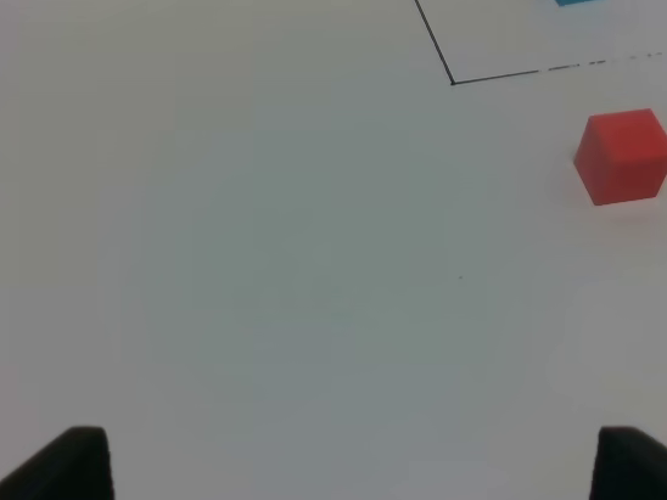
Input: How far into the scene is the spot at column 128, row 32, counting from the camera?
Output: 607 millimeters
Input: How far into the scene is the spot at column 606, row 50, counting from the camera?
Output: 561 millimeters
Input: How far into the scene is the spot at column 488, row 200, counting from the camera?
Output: 461 millimeters
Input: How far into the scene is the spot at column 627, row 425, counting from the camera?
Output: 350 millimeters
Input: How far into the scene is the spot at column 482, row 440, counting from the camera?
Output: 352 millimeters
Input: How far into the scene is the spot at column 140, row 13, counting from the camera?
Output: 624 millimeters
